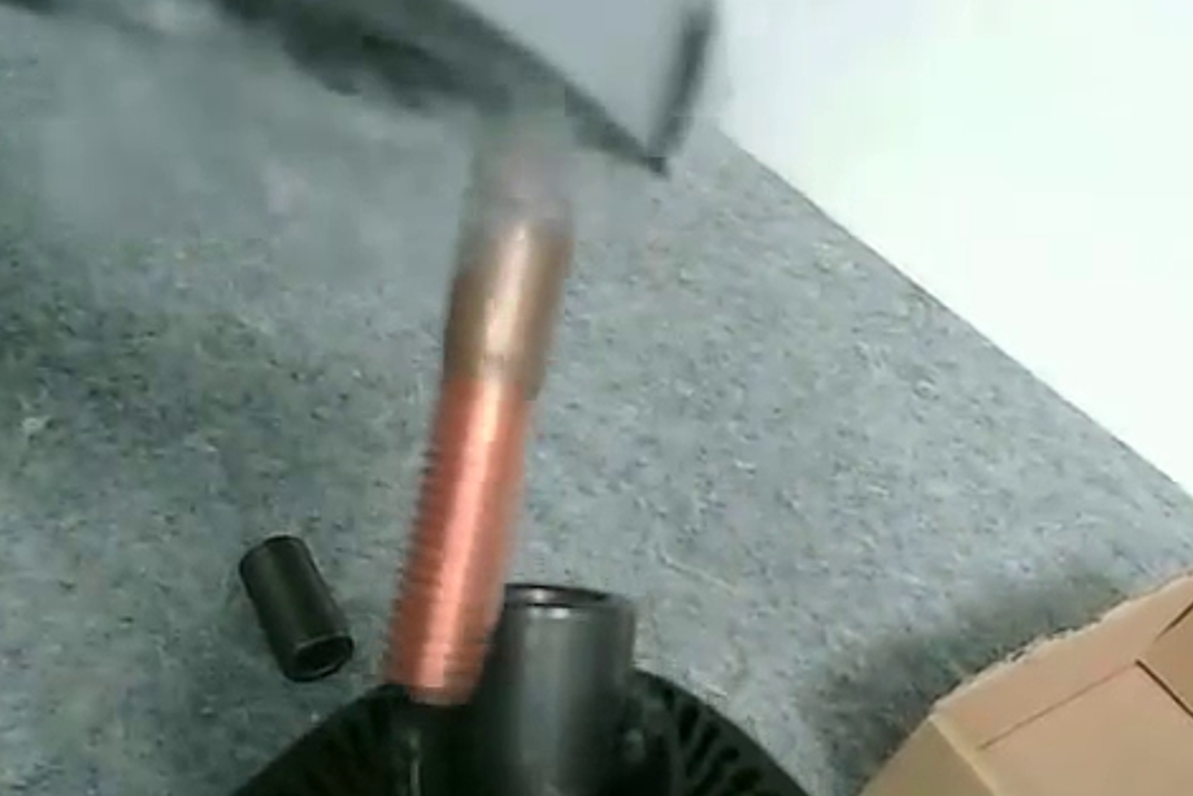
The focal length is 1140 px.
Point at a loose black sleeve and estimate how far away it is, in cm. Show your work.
Position in the image: (292, 612)
Opposite edges: (261, 541), (327, 675)
Size in pixels = sqrt((327 - 261)^2 + (675 - 541)^2) = 149 px
Real size: about 3.8 cm
Distance from the camera = focal length * real size / size in pixels = 1140 * 3.8 / 149 = 29.1 cm
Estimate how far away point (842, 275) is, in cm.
52.0
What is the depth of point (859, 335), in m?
0.486
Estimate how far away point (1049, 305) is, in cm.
49.4
